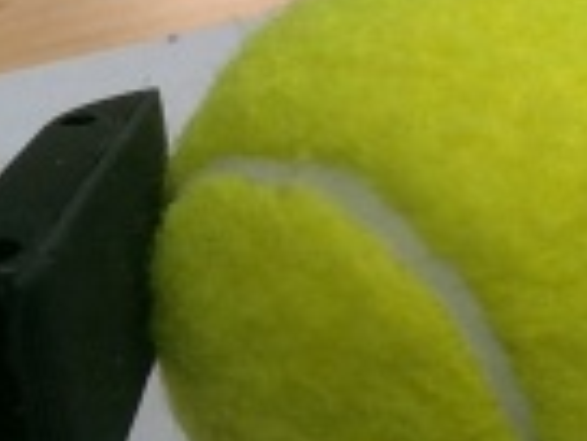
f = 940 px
[request] How far is the point at 123,412 from me, looking through this camera (inches)? Number only.
[reply] 3.7
[request] From where the camera is, is the point at 123,296 the more distant one compared to the point at 101,75? Answer yes or no.
[reply] No.
[request] Please give distance of the point at 123,412 from the point at 507,408. (Unit: inches) Number only.
[reply] 1.5
